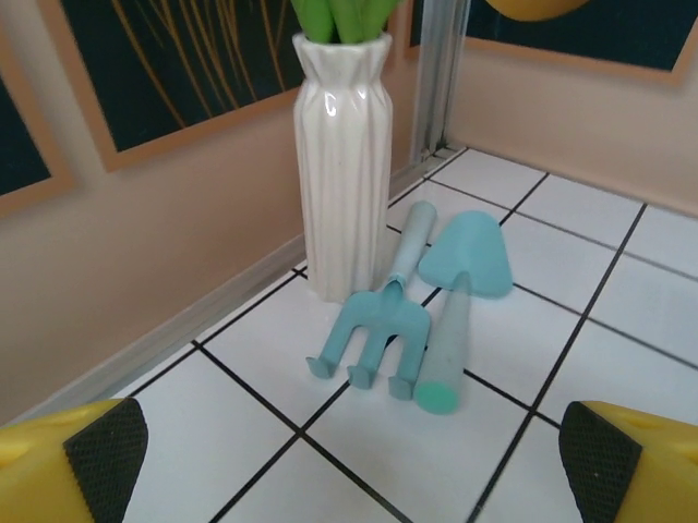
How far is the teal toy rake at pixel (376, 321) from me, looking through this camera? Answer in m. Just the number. 0.307
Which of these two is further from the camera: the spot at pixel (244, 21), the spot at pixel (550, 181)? spot at pixel (550, 181)
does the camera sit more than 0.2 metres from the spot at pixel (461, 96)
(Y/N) Y
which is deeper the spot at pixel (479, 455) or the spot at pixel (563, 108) spot at pixel (563, 108)
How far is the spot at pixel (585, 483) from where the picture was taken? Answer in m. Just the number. 0.086
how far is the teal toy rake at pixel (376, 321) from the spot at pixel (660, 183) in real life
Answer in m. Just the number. 0.364
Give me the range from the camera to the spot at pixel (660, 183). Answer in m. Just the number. 0.451
